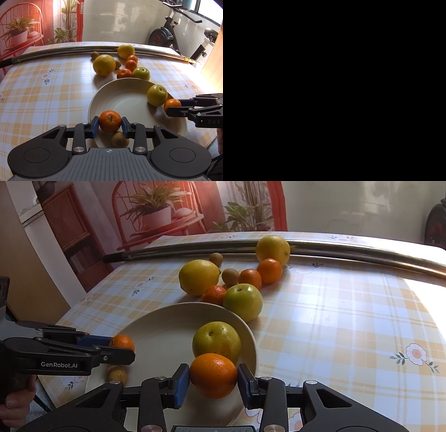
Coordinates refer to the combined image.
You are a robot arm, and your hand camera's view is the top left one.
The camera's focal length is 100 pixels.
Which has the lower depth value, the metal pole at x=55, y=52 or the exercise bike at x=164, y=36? The metal pole.
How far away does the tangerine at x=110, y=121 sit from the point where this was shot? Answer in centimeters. I'd estimate 13.9 centimeters.
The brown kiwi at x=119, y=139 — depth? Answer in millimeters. Its depth is about 137 millimeters.
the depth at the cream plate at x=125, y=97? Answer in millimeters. The camera is 225 millimeters from the cream plate at x=125, y=97.
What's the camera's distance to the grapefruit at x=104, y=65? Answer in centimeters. 24.1 centimeters from the camera.
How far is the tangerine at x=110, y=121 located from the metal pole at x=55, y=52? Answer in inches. It comes to 12.7 inches.
